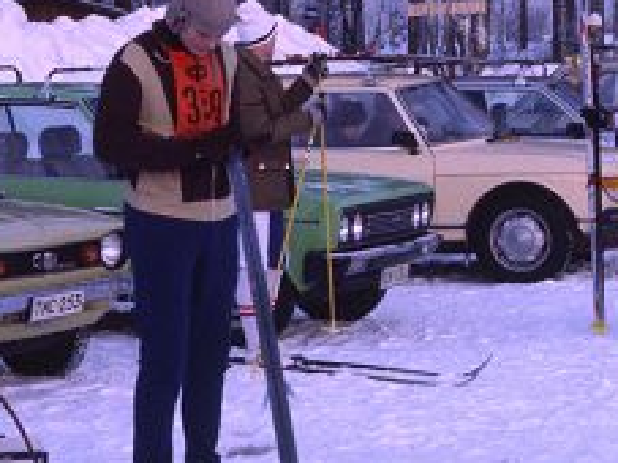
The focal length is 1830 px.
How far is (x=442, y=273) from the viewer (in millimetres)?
15422

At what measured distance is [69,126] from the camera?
12308 mm

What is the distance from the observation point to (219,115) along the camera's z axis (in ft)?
22.6

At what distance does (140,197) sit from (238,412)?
2.93 metres

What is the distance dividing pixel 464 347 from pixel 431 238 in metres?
1.50

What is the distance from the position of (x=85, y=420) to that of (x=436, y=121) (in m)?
6.08

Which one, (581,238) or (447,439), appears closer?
(447,439)

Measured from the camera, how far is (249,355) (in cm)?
1076

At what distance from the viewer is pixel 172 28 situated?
22.5 ft

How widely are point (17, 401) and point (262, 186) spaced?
322cm

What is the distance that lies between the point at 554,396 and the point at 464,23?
20.7 metres

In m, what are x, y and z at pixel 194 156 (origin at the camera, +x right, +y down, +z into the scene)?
(-0.41, -0.27, 6.61)

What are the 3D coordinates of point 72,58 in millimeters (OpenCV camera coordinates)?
(-3742, -2738, 29227)

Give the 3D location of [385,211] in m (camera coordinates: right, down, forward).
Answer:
(0.51, -0.14, 12.17)

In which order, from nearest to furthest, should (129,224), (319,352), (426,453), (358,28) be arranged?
1. (129,224)
2. (426,453)
3. (319,352)
4. (358,28)

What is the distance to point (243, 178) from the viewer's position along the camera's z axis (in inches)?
237

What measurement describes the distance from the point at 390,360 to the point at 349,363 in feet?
1.03

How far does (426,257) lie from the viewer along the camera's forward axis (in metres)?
12.7

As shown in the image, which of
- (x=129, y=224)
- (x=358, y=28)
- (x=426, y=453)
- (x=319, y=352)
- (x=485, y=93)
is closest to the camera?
(x=129, y=224)

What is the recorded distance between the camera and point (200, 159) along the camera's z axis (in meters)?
6.66

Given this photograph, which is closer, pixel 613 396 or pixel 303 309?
pixel 613 396

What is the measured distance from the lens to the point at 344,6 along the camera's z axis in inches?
1567

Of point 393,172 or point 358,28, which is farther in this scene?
point 358,28
